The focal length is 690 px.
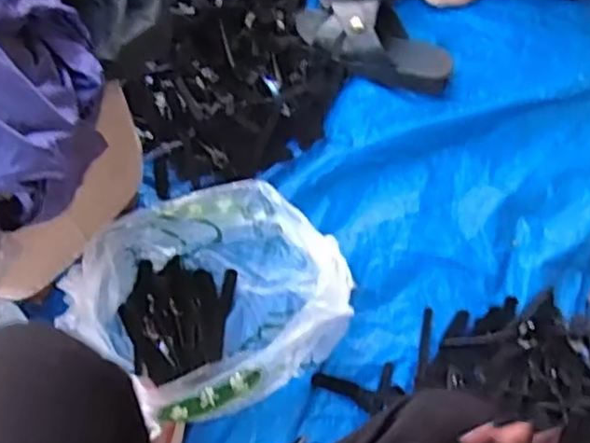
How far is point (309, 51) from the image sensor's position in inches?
39.99

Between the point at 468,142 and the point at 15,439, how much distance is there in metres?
0.764

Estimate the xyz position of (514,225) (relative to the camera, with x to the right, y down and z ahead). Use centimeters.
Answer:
(27.9, 0.9, 91.2)

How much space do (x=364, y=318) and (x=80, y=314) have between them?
35.0 centimetres

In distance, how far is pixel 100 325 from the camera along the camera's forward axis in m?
0.751

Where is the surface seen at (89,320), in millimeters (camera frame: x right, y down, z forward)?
(-225, 109, 733)

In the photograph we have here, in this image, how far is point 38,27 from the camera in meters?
0.613

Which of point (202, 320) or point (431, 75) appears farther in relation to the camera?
point (431, 75)

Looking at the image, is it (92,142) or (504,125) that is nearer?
(92,142)

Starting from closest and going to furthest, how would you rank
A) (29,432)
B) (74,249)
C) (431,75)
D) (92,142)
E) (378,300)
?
1. (29,432)
2. (92,142)
3. (74,249)
4. (378,300)
5. (431,75)

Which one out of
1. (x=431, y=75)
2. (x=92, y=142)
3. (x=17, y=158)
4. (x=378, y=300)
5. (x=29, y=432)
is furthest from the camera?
(x=431, y=75)

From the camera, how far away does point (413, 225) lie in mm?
901

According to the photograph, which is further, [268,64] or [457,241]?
[268,64]

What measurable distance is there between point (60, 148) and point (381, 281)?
0.459 m

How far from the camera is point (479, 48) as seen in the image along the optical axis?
106.4 centimetres

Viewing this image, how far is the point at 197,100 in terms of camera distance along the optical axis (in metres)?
0.957

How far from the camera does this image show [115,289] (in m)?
0.797

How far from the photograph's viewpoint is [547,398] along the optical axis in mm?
745

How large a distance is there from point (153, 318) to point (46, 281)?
132mm

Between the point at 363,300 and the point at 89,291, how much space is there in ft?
1.115

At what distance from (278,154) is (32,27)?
42.9 cm

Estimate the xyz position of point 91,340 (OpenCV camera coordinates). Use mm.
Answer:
(-223, 131, 732)

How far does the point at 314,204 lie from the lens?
3.016 feet
